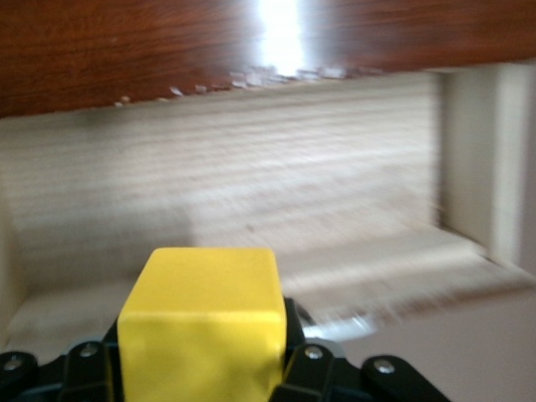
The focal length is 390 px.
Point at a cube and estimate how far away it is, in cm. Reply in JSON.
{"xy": [202, 331], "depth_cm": 11.5}
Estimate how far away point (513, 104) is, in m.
0.235
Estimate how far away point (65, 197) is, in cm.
24.3
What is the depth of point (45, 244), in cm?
24.7
